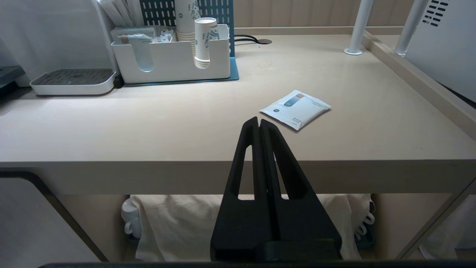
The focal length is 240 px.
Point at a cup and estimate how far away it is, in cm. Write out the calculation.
Pixel: (205, 23)
Opposite edges: (195, 39), (218, 39)
Size in the image = 218 - 195 = 23 px
Physical size ≈ 5.4 cm
Depth = focal length * physical size / size in the image = 240 * 5.4 / 23 = 56.3 cm
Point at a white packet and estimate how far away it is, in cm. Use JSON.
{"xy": [295, 110], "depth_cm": 50.7}
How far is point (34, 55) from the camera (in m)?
0.604
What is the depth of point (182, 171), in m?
0.421
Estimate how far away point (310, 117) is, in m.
0.485
